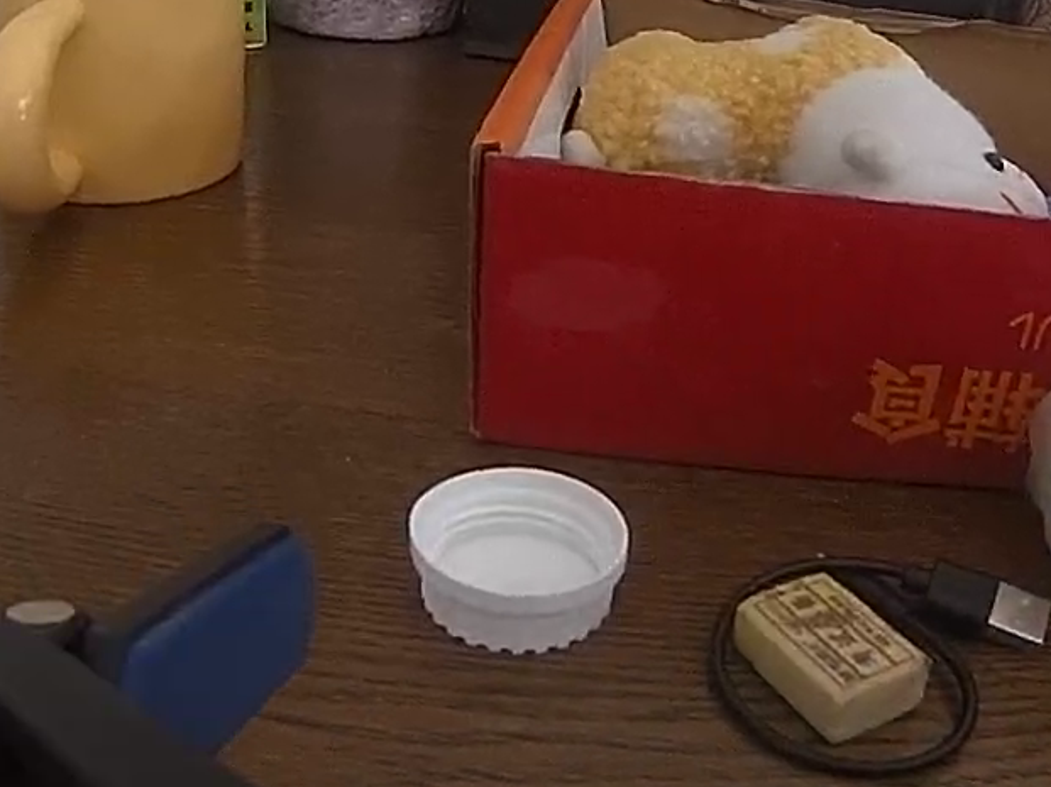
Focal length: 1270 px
> How wide is the white lid @ (522, 555), for grasping purposes, in millimetres? A rough figure will do.
Around 39 mm.
> Not the pixel distance, the real one: how far is the white lid @ (522, 555) from the plush toy @ (823, 105), in millimetres? A rough figure will do.
Around 155 mm.
